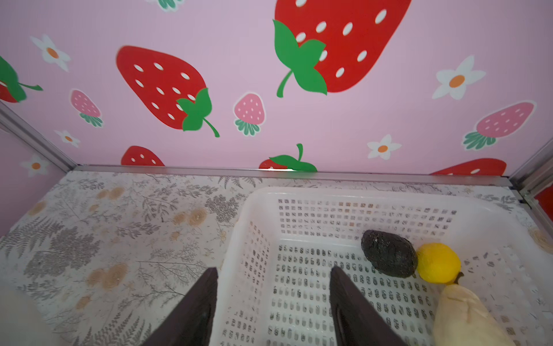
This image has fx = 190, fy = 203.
point-to-point distance the lemon near (438, 263)–the white basket near (298, 195) ... 20 centimeters
Distance (the avocado near (389, 254), the surface at (71, 323)) ... 53 centimeters
the avocado near (389, 254) distance to camera ... 27 centimeters
the white basket near (298, 195) camera range ... 30 centimeters
measured distance the surface at (203, 286) to the surface at (255, 82) ... 34 centimeters
distance the surface at (310, 75) to the surface at (352, 21) ... 9 centimeters
